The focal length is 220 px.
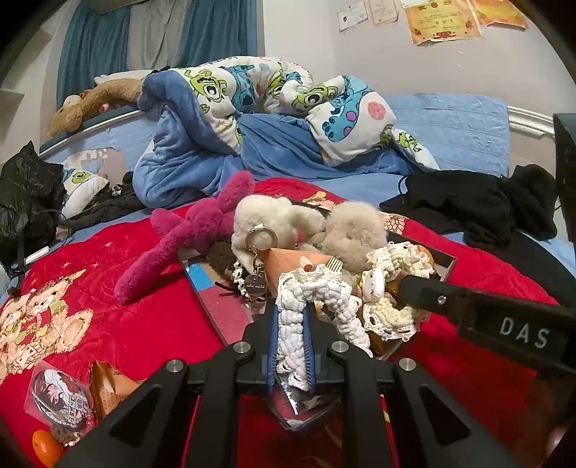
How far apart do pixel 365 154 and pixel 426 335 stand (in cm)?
78.0

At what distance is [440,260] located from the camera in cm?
19.1

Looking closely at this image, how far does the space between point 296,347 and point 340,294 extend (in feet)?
0.124

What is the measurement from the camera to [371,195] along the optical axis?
52.7 centimetres

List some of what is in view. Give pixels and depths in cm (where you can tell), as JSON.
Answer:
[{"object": "pink plush", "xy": [187, 230], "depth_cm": 24.3}, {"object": "round badge", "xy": [59, 400]}, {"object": "keyring", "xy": [260, 239]}, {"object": "black bag", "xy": [25, 201]}, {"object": "white crochet scrunchie", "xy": [317, 292], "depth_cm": 11.5}, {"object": "orange packet", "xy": [107, 388]}]

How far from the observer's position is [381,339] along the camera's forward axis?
4.59 inches

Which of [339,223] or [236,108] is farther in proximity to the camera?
[236,108]

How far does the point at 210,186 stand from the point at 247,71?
57.5 centimetres

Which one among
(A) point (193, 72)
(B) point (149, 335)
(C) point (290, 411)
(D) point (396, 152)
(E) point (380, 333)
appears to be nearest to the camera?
(C) point (290, 411)

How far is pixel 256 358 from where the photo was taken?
2.98 inches

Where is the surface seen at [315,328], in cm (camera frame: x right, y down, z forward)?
(1.2, 3.6, 9.3)

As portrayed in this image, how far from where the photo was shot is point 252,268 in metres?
0.183

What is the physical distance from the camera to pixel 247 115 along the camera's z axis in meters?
0.764

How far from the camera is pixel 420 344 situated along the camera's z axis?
14.3cm

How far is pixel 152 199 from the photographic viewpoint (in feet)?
1.883

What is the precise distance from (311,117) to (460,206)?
673 millimetres

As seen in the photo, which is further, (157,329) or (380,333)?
(157,329)

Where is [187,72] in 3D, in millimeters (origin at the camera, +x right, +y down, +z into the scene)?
(-352, -603, 526)
